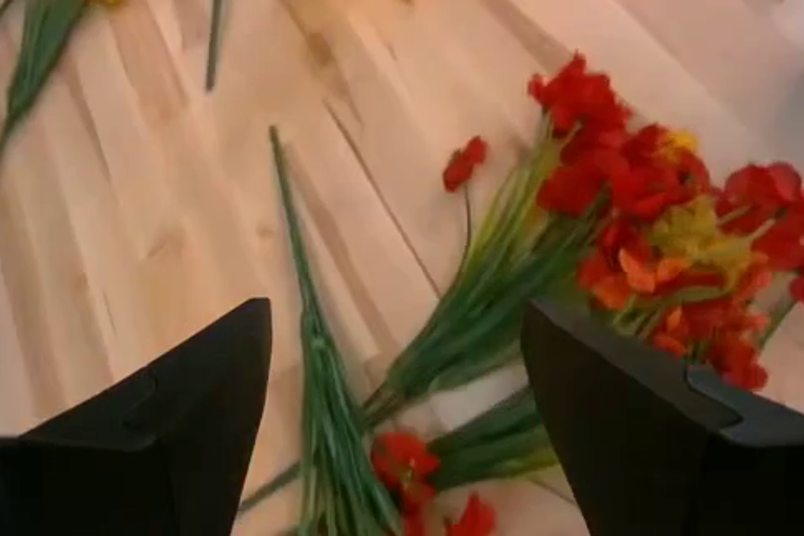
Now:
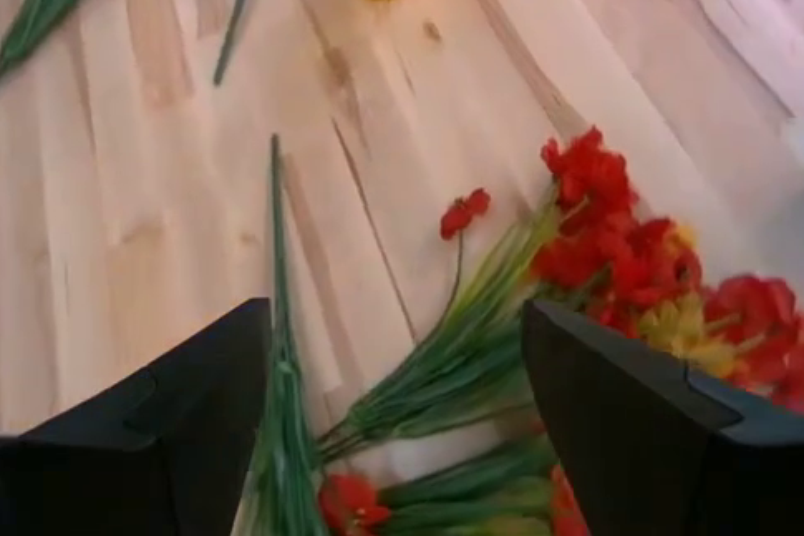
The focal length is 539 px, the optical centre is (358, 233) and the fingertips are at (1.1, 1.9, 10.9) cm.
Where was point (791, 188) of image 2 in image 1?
[788, 71]
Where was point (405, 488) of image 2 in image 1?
[452, 435]
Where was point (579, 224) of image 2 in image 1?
[576, 151]
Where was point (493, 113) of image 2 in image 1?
[476, 61]
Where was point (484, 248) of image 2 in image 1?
[489, 193]
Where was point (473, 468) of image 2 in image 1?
[513, 405]
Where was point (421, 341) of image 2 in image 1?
[444, 294]
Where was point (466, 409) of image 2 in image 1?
[495, 352]
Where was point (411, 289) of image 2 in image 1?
[427, 247]
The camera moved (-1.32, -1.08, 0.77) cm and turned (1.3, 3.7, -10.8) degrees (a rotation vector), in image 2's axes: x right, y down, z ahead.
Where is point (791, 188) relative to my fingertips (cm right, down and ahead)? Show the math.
In image 1: (788, 71)
Lens distortion: small
Without the rotation = (788, 71) rotated by (-1.3, -3.7, 10.8) degrees = (752, 167)
Disparity in x = 752 - 791 = -39 px
Pixels from centre = 752 - 358 = 394 px
Depth = (focal length * move right - pixels from centre * move ahead) / disparity = (539 * (-1.32) - 394 * 0.77) / (-39) = (-711.48 - 303.38) / (-39) = -1014.86 / (-39) = 26.0 cm
Right of the camera ~ 21.2 cm
Down from the camera ~ -2.2 cm
Offset = (right, down, depth) - fingertips = (21.2, -2.2, 26.0) - (1.1, 1.9, 10.9) = (20.1, -4.1, 15.1) cm
Between the fingers? no
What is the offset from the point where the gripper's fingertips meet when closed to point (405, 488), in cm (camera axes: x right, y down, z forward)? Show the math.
In image 1: (452, 435)
Lens distortion: small
Without the rotation = (452, 435) rotated by (-1.3, -3.7, 10.8) degrees = (377, 458)
Disparity in y = 458 - 488 = -30 px
Pixels from centre = 458 - 233 = 225 px
Depth = (focal length * move down - pixels from centre * move ahead) / disparity = (539 * (-1.08) - 225 * 0.77) / (-30) = (-582.12 - 173.25) / (-30) = -755.37 / (-30) = 25.2 cm
Right of the camera = (x - centre x) * depth / focal length = (405 - 358) * 25.2 / 539 = 2.2 cm
Down from the camera = (y - centre y) * depth / focal length = (488 - 233) * 25.2 / 539 = 11.9 cm
Offset = (right, down, depth) - fingertips = (2.2, 11.9, 25.2) - (1.1, 1.9, 10.9) = (1.1, 10.0, 14.3) cm
Between the fingers? no
